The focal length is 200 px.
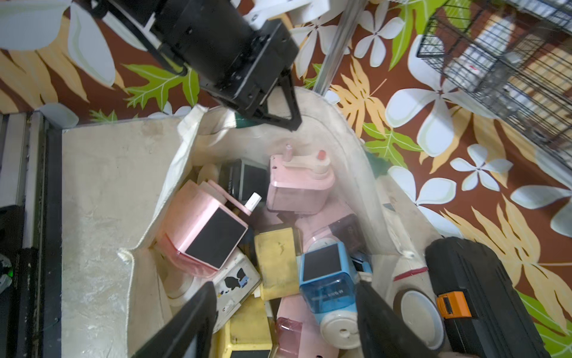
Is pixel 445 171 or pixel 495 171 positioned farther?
pixel 445 171

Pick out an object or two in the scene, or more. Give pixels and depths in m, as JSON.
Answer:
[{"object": "blue sharpener", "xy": [325, 273], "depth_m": 0.210}, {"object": "yellow sharpener", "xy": [276, 257], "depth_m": 0.253}]

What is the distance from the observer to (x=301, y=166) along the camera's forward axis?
248 mm

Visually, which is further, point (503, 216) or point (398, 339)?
point (503, 216)

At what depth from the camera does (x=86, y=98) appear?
1.377 ft

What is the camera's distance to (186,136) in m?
0.177

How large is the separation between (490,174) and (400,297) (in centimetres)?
30.7

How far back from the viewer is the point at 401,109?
53.5 cm

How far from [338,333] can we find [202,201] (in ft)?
0.614

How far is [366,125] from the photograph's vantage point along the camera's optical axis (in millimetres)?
632

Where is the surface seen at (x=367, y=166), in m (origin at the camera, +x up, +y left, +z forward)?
(0.010, -0.076, 0.185)

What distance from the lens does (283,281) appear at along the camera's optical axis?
0.253m

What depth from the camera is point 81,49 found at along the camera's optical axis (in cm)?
35.9

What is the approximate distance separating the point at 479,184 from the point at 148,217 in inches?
26.35

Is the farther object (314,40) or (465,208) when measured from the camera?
(314,40)

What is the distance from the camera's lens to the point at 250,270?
227 millimetres

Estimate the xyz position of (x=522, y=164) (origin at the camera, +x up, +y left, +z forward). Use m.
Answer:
(0.024, -0.450, 0.378)

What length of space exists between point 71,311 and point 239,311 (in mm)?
223
